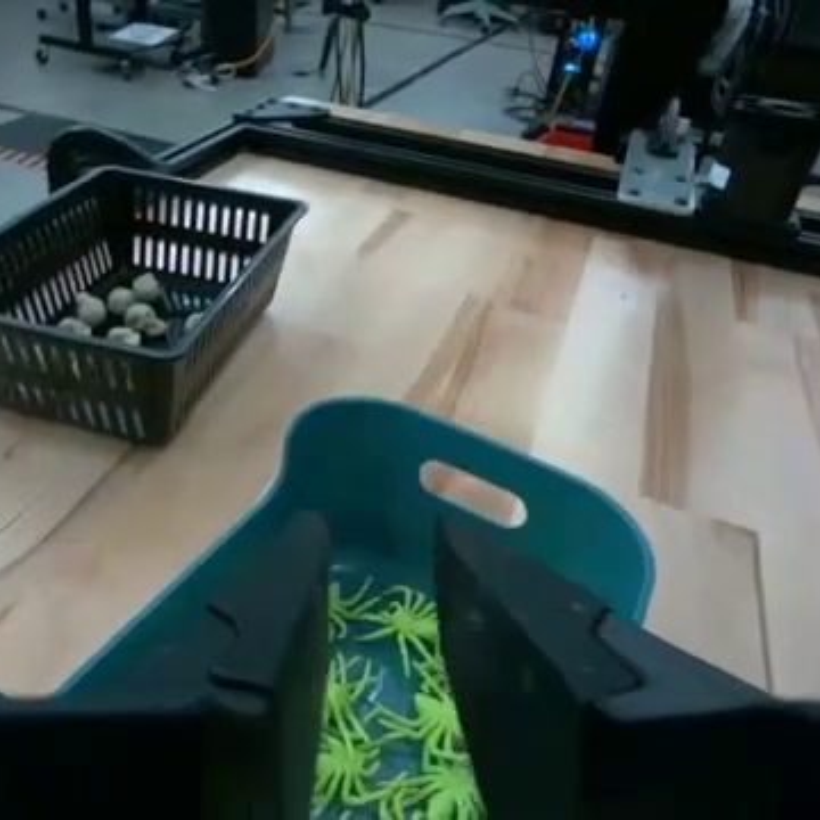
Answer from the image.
end effector lateral offset to the teal bin near x=493, y=456 = 39 mm to the right.
the teal bin near x=493, y=456 forward distance from tips along the tool axis = 96 mm.
the black basket near x=115, y=301 forward offset from fingertips along the tool axis = 254 mm.
the black basket near x=115, y=301 left/right from fingers = 107 mm to the left.
